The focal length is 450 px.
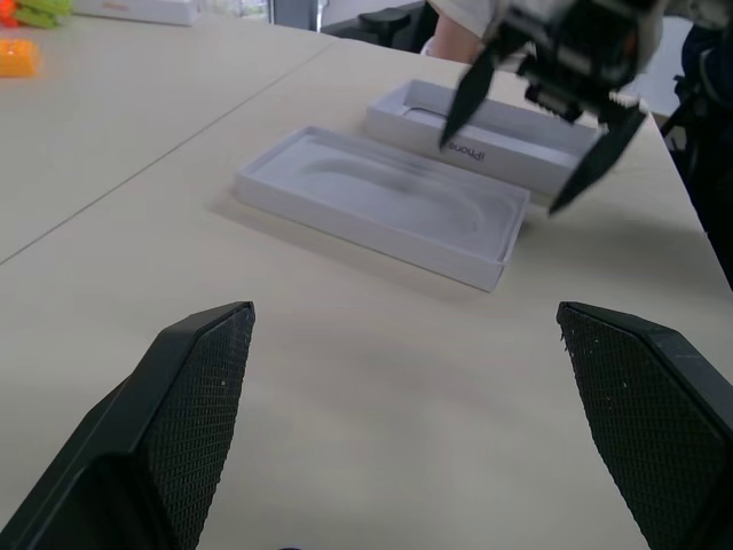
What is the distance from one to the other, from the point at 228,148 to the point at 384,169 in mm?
114

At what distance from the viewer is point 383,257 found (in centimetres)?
25.7

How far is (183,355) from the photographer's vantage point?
0.228ft

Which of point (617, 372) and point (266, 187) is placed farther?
point (266, 187)

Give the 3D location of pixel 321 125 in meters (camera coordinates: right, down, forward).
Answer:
(-0.039, -0.128, 0.377)

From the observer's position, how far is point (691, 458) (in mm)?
62

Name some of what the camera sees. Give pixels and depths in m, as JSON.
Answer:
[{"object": "deeper white rectangular cardboard shell", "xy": [504, 131], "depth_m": 0.402}]

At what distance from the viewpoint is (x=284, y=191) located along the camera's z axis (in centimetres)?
26.3

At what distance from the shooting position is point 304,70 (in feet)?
1.59

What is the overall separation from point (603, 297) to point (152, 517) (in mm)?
253

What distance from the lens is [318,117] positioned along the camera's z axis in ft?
1.28

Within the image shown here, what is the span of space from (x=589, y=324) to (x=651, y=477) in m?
0.03

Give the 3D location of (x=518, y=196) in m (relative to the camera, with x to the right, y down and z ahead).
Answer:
(0.108, -0.059, 0.326)

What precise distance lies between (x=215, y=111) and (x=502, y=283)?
274 millimetres

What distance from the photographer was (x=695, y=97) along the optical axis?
0.94 metres

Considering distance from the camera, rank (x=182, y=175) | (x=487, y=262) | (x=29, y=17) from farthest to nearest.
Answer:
(x=29, y=17), (x=182, y=175), (x=487, y=262)

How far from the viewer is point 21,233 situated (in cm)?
23.0

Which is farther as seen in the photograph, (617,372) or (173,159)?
(173,159)
